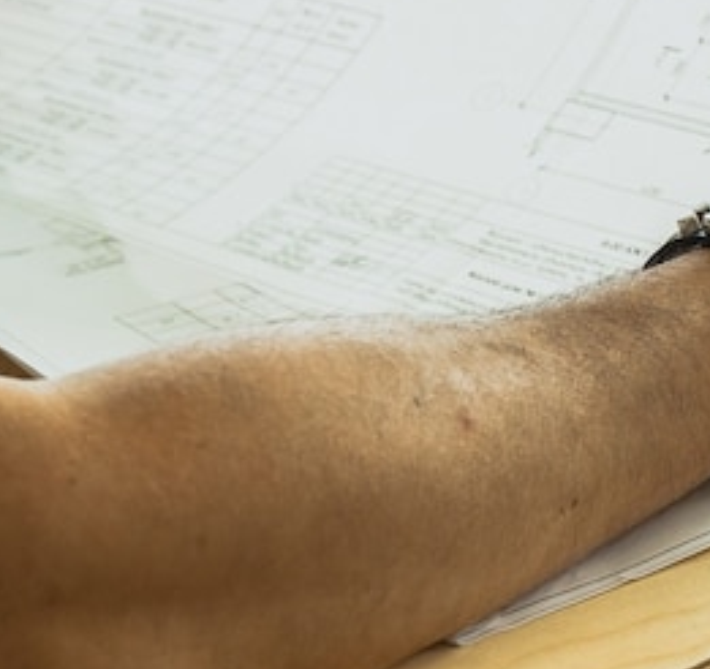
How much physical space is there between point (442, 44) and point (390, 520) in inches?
12.2

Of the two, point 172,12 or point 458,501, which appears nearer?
point 458,501

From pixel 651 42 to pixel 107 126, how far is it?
0.72 feet

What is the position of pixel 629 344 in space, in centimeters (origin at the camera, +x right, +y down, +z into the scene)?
(8, 0, 71)

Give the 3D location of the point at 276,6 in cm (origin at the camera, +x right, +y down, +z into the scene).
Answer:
(-3, -13, 96)

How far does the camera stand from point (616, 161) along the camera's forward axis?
2.75ft

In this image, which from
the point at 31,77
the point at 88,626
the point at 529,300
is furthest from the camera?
the point at 31,77

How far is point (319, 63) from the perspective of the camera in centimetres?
93

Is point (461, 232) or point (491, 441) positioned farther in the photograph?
point (461, 232)

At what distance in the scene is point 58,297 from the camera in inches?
32.4

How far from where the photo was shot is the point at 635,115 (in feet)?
2.78

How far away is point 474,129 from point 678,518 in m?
0.22

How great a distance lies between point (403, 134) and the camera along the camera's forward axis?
888 mm

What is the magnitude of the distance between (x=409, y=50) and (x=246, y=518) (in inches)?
13.0

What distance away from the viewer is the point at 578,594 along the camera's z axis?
0.68 metres

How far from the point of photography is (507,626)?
0.67 m

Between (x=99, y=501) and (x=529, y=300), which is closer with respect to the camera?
(x=99, y=501)

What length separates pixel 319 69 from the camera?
0.93 meters

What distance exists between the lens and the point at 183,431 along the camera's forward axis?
2.06 feet

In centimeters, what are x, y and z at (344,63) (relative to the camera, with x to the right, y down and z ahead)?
(0, -10, 92)

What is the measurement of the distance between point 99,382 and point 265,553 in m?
0.06

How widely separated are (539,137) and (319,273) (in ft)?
0.32

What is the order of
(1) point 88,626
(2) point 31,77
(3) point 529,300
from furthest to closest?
(2) point 31,77
(3) point 529,300
(1) point 88,626
